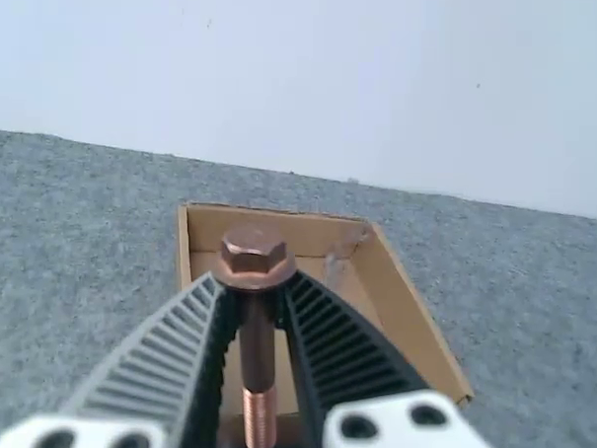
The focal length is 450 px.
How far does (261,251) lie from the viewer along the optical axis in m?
0.112

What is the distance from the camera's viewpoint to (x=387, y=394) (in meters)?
0.084

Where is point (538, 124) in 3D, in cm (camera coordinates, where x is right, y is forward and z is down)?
(30.7, 58.2, -12.7)

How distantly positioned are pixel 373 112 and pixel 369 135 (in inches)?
1.17

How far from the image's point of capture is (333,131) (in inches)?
21.69

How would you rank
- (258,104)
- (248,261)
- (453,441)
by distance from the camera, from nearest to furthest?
(453,441)
(248,261)
(258,104)

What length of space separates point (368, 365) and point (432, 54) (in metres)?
0.492

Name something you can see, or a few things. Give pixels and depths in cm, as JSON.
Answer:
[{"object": "copper bolt", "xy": [258, 324], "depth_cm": 12.0}]

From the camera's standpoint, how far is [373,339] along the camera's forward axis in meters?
0.095

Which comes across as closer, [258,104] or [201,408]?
[201,408]

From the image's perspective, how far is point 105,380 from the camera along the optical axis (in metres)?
0.086

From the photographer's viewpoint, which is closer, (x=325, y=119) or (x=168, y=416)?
(x=168, y=416)

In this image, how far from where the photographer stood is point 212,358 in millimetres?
98

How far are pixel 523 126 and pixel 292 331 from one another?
57.9cm

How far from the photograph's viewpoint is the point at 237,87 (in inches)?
19.94

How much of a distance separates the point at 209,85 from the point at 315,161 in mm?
161

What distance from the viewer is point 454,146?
0.591 meters

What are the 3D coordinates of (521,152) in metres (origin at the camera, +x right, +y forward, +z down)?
(0.299, 0.610, -0.096)
